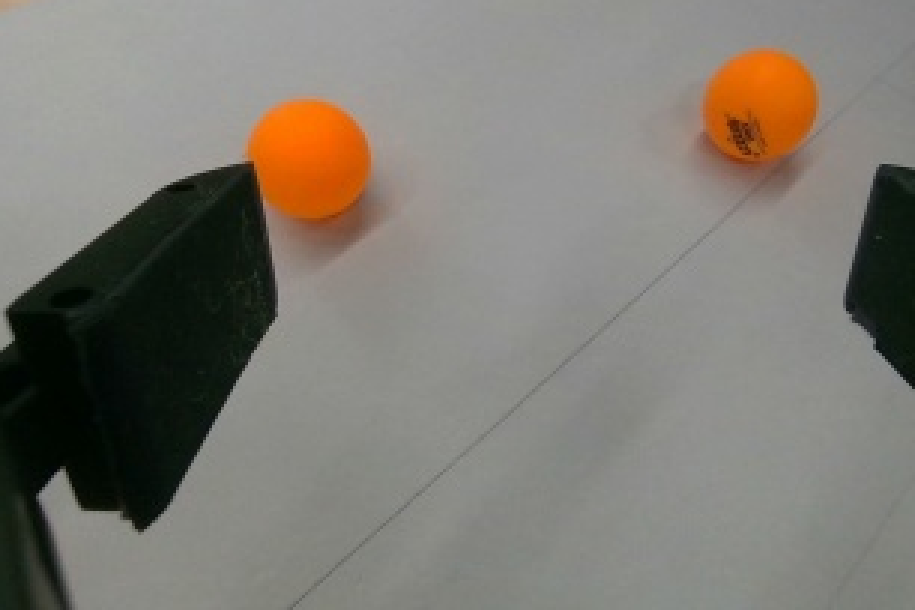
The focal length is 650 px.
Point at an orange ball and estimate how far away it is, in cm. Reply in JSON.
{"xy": [761, 94], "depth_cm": 22.2}
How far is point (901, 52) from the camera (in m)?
0.294
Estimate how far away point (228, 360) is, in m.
0.083
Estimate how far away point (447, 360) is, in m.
0.197
